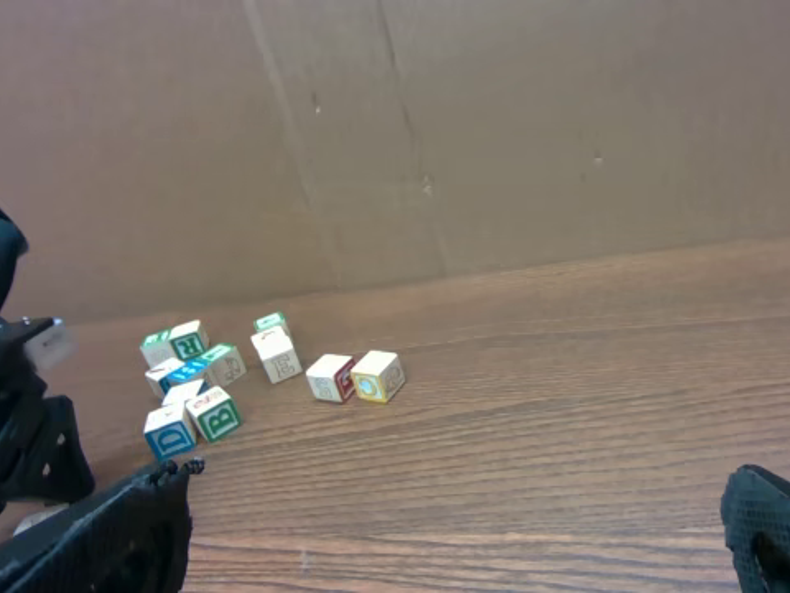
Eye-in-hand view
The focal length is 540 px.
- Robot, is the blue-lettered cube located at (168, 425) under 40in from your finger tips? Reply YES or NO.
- YES
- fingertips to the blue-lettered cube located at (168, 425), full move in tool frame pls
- left by 9.6in, down by 8.0in and forward by 10.7in
